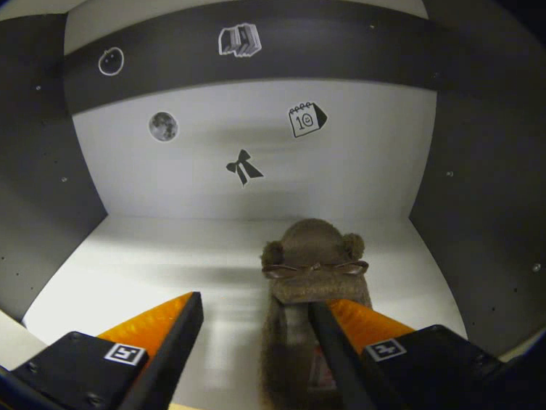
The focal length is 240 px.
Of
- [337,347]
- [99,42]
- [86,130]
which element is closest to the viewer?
[337,347]

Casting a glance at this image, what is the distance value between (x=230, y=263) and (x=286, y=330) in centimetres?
14.3

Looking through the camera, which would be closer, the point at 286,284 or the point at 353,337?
the point at 353,337

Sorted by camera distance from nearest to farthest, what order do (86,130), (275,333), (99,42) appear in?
(275,333) < (99,42) < (86,130)

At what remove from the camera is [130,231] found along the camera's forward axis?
30.0 centimetres

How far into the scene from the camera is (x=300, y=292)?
0.132 meters

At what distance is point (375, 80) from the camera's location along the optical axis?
0.671 feet

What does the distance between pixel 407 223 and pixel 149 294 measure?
34.9cm

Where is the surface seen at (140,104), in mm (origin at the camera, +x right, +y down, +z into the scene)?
(-160, -138, 226)

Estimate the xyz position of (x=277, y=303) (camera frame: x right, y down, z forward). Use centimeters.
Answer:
(0.4, 7.1, 13.6)

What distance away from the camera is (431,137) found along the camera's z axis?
233 millimetres

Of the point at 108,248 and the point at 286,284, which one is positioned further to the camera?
the point at 108,248

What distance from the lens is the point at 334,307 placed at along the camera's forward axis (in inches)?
4.76

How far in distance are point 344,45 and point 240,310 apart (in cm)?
32.3

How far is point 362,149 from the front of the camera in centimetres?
25.4

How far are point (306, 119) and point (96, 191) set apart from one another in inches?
13.74

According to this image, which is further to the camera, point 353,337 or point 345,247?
point 345,247

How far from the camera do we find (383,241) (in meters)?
0.274

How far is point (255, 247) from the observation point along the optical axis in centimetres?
27.5

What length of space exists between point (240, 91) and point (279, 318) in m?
0.239

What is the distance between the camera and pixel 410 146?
246mm

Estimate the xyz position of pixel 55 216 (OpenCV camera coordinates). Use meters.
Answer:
(-0.297, 0.024, 0.215)

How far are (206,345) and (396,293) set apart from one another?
0.193 m
